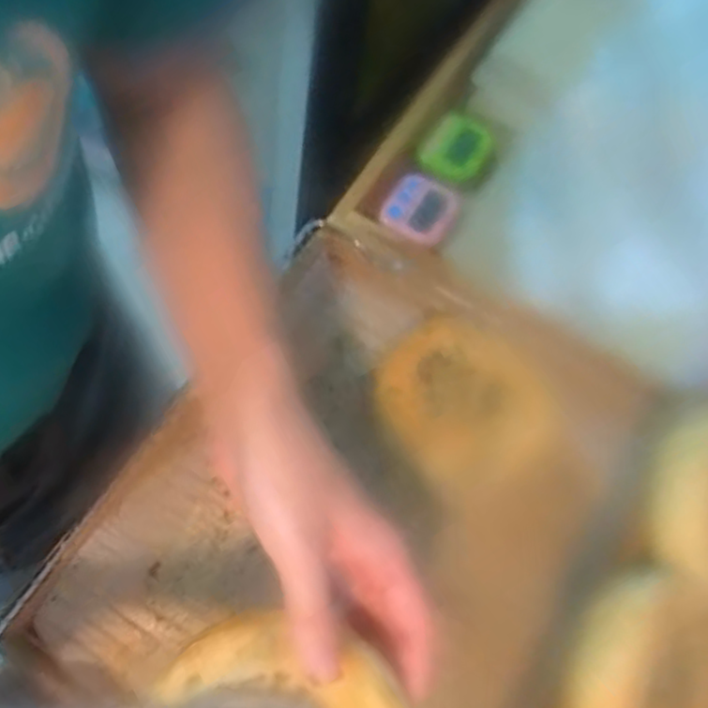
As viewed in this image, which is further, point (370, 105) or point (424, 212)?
point (370, 105)

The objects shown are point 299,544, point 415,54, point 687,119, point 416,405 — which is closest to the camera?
point 299,544

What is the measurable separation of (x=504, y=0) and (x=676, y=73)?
15.1 centimetres

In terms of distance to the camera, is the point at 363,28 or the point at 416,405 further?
the point at 363,28

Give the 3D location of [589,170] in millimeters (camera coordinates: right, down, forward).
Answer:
(204, -162, 666)

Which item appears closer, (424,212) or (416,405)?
(416,405)

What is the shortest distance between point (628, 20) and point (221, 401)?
53.6 cm

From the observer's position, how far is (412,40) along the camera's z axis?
3.413ft

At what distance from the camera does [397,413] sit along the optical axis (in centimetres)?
49.0

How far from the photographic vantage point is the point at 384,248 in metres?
0.590

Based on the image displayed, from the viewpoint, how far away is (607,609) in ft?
1.314

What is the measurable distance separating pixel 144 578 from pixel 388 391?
0.714 ft

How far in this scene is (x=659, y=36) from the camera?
2.062 feet

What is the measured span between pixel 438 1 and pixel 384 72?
0.120 metres

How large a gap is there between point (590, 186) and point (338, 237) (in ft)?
0.785

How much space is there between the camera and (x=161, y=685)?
308mm

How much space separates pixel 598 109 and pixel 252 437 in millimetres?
494

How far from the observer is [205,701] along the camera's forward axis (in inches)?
11.92

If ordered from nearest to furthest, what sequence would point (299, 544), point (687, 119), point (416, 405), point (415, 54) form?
point (299, 544)
point (416, 405)
point (687, 119)
point (415, 54)

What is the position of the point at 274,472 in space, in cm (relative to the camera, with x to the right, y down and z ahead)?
(-3.5, 5.1, 31.0)

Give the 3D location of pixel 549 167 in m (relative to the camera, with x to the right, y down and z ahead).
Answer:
(0.177, -0.172, 0.693)

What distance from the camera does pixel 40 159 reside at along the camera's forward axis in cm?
21.7

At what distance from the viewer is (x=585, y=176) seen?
66.9cm
